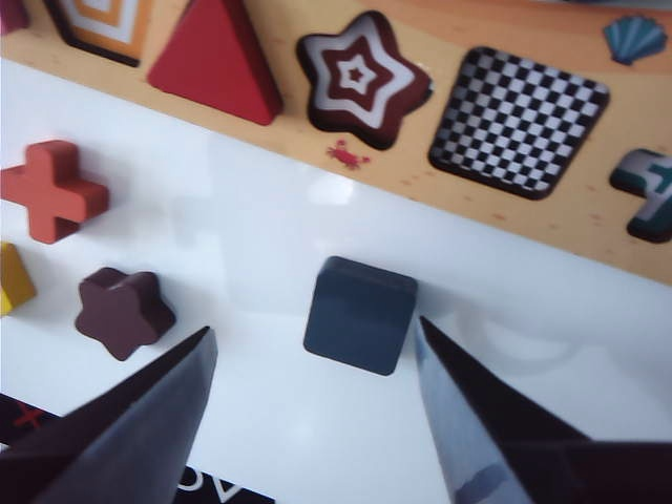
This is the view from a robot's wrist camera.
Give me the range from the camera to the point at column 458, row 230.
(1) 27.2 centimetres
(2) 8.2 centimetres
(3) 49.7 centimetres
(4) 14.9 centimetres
(4)
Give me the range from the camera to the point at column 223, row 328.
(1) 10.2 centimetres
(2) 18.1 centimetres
(2)
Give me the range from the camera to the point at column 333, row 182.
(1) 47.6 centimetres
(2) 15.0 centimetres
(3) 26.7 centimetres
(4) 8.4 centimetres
(2)
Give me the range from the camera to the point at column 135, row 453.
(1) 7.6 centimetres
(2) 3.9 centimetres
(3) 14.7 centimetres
(1)
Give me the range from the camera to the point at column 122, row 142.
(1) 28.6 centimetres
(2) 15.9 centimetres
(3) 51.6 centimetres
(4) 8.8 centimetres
(2)
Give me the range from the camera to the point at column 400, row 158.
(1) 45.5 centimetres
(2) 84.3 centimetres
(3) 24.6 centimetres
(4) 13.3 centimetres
(4)
